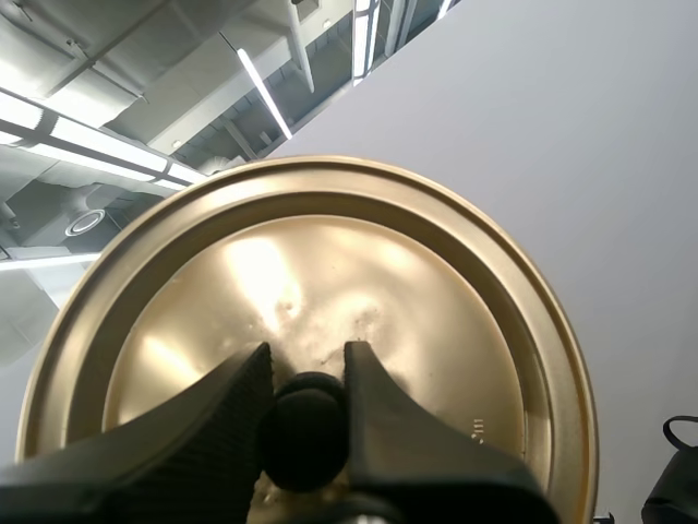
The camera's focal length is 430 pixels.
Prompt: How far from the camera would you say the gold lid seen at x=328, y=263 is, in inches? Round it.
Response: around 6 inches

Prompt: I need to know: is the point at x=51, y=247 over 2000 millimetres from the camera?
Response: yes

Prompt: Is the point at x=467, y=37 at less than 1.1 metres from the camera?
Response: yes

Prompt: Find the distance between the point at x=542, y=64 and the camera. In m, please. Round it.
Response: around 0.47 metres

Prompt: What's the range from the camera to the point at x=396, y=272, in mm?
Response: around 158 millimetres

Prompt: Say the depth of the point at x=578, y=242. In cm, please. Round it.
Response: around 49 centimetres

